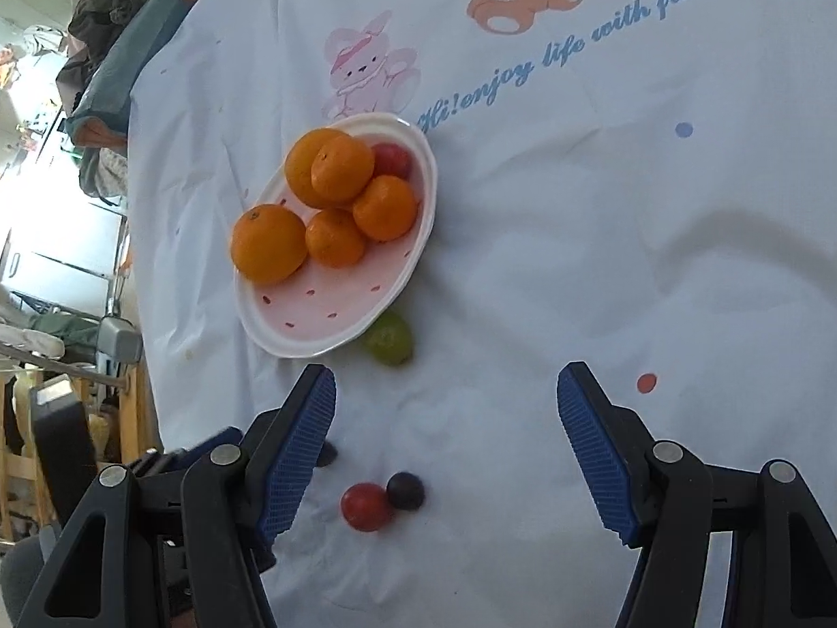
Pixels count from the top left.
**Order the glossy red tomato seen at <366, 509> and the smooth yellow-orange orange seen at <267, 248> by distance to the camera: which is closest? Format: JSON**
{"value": "glossy red tomato"}

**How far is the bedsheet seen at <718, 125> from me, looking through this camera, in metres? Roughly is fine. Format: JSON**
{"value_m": 0.18}

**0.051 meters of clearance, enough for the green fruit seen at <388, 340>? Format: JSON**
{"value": true}

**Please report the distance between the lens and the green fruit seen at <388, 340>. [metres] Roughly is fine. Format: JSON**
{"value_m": 0.25}

